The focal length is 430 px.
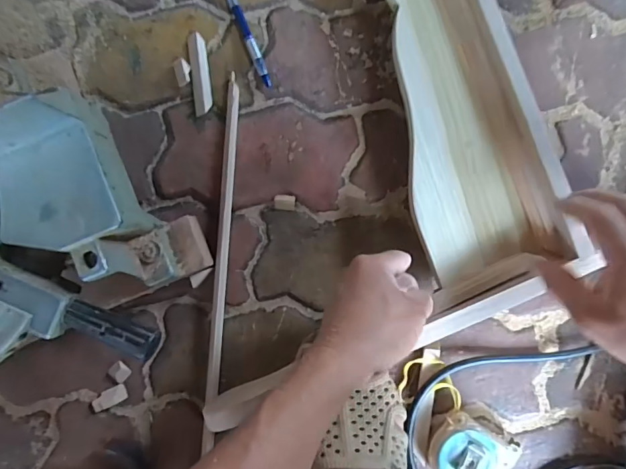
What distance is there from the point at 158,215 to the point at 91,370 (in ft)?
0.62

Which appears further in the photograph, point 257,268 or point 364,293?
point 257,268

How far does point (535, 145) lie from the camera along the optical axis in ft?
1.38

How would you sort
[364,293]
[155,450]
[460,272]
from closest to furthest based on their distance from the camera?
[364,293], [460,272], [155,450]

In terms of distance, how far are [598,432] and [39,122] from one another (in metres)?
0.64

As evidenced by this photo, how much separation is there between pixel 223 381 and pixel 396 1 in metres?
0.45

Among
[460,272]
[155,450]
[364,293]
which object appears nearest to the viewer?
[364,293]

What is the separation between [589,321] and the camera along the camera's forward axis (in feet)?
1.11

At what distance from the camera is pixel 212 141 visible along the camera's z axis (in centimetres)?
48.8

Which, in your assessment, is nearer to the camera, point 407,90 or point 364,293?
point 364,293

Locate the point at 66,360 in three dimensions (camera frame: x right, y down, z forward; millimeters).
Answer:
(-277, 141, 484)

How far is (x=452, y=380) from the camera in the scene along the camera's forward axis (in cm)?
47.8

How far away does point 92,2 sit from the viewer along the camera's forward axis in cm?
49.6

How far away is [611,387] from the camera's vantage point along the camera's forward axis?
0.48m

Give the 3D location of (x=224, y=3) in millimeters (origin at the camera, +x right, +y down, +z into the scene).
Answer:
(-101, -265, 495)

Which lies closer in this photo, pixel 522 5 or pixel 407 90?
pixel 407 90

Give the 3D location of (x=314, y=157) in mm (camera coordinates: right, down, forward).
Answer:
(2, -87, 491)

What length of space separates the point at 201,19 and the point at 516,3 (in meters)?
0.36

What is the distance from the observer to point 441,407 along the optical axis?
46.9cm

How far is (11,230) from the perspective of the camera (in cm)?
37.5

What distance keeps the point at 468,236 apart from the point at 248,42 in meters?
0.32

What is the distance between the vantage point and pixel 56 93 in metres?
0.35

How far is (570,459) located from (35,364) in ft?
1.98
